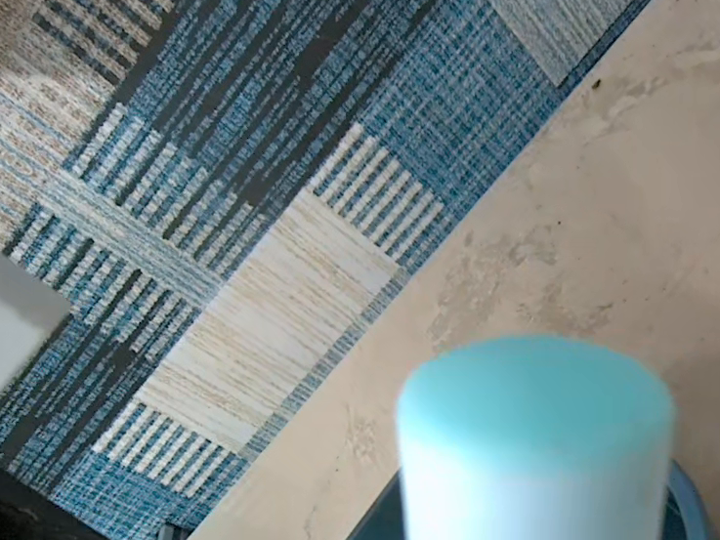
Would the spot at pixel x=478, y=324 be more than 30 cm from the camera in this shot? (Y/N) Y.
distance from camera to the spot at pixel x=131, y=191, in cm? 61.4 cm.
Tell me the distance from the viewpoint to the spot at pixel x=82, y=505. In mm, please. 724 mm.
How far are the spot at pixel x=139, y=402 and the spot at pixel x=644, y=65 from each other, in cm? 53.0 cm.
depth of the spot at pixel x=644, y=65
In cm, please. 46.0 cm.
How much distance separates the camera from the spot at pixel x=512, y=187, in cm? 52.2 cm.
